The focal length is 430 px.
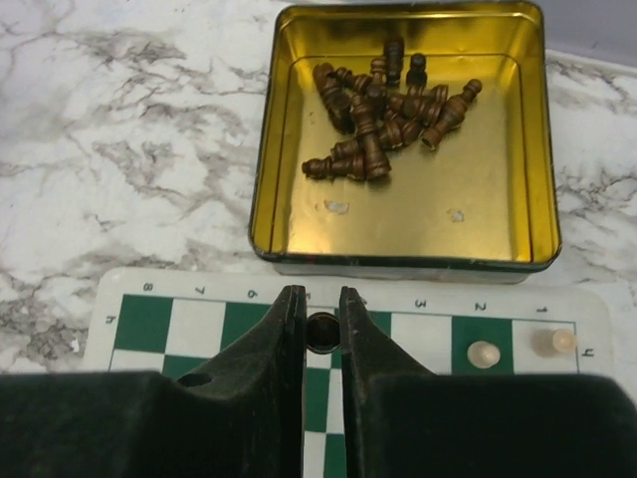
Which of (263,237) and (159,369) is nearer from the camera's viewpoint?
(263,237)

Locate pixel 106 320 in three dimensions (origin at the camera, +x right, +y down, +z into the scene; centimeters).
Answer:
(-14.5, 5.5, 30.1)

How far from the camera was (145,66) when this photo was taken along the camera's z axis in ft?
1.177

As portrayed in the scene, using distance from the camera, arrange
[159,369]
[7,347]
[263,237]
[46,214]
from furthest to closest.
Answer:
1. [46,214]
2. [7,347]
3. [159,369]
4. [263,237]

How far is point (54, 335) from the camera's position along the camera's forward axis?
1.000ft

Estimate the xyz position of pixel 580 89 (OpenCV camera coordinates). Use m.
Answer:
(0.187, -0.107, 0.297)

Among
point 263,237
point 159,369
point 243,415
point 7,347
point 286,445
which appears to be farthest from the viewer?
point 7,347

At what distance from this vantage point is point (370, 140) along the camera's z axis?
284mm

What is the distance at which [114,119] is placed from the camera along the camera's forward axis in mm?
348

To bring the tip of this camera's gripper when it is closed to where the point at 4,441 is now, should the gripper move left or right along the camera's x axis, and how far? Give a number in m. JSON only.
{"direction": "left", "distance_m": 0.025}

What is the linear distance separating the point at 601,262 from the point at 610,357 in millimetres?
58

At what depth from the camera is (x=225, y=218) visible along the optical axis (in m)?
0.310

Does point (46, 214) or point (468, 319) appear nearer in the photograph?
point (468, 319)

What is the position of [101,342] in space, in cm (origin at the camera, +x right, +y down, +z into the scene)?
(-14.6, 7.0, 29.7)

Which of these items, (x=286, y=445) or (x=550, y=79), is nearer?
(x=286, y=445)

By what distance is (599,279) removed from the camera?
260 mm

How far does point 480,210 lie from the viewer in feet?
0.924

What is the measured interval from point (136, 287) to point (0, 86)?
0.227 meters

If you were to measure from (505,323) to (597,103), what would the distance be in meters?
0.172

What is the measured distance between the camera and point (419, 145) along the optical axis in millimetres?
301

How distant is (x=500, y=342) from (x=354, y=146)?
0.513ft

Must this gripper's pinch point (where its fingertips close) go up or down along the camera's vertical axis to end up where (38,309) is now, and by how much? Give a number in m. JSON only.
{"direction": "down", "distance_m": 0.030}

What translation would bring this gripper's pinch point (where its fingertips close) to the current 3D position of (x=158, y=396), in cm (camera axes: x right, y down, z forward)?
(-1.5, -0.8, -11.5)

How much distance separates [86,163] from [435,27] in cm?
27.8

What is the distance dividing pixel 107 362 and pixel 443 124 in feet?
0.904

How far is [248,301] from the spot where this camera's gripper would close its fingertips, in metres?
0.150

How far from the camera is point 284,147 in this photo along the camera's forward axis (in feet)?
0.984
